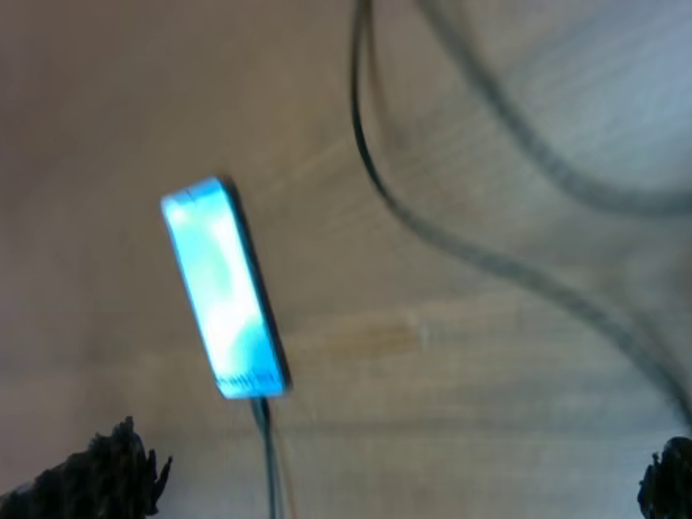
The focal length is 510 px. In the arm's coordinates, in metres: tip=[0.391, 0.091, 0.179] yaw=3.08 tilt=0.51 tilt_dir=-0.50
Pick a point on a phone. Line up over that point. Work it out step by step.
Phone: pixel (203, 209)
Going straight down, the gripper lands at: (583, 277)
Offset right in the image: about -0.267 m
Offset up in the image: about 0.024 m
Image right, in the arm's axes = (cos(yaw), sin(yaw)) = (cos(3.08), sin(3.08)) = (-0.998, 0.062)
Image up, in the arm's axes = (-sin(yaw), cos(yaw)) = (-0.062, -0.998)
Move = offset right * image right + offset up * image up = -0.267 * (-0.998, 0.062) + 0.024 * (-0.062, -0.998) = (0.265, -0.041) m
New position = tip + move = (0.391, 0.091) + (0.265, -0.041) = (0.656, 0.050) m
Length of the move = sqrt(0.265^2 + (-0.041)^2) = 0.268 m
Lined up before moving (within 0.02 m)? 0.268 >= 0.02, so no
